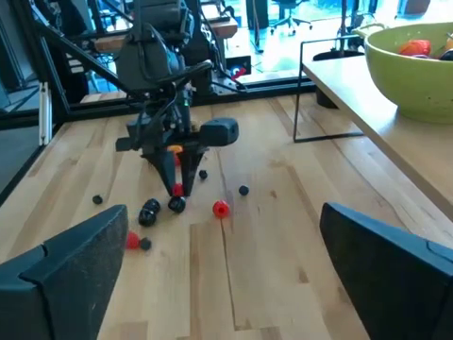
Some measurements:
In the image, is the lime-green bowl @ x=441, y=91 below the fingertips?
no
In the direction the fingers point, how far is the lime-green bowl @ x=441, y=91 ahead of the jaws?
16.0 centimeters
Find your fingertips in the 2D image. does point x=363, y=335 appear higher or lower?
lower
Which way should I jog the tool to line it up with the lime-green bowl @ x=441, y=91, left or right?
right
